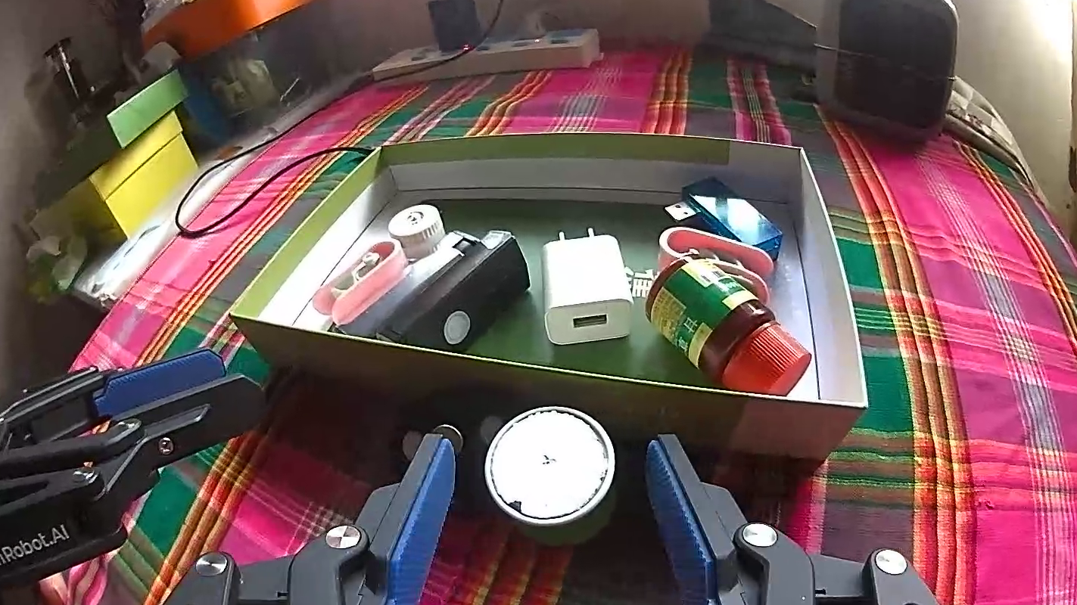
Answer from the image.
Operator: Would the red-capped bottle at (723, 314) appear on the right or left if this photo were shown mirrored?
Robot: left
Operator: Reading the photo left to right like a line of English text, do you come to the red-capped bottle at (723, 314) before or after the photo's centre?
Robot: after
